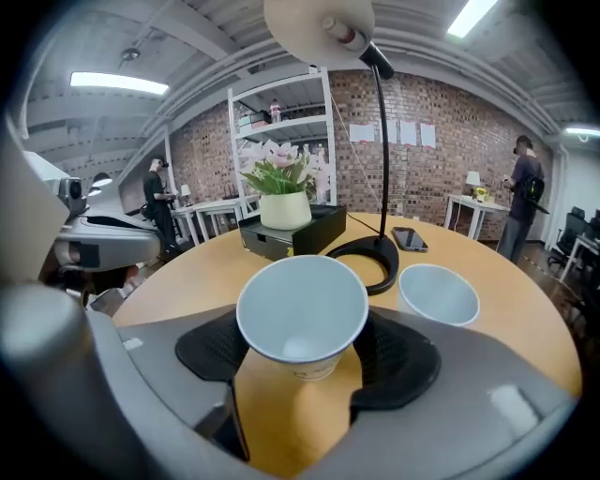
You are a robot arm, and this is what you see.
From the viewpoint of this photo, the phone at (411,239) is 329 mm away.
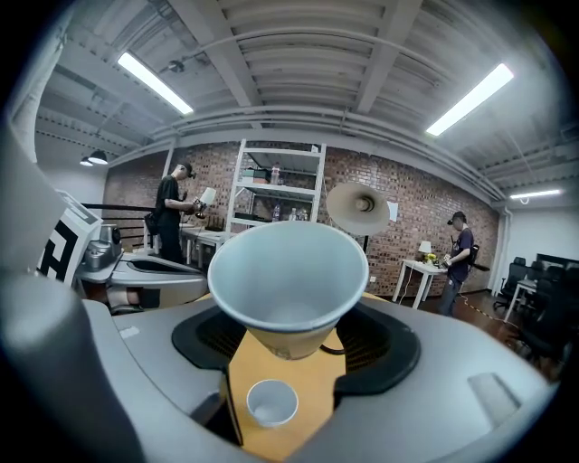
From the viewpoint of this photo, point (261,192) is 1781 mm away.
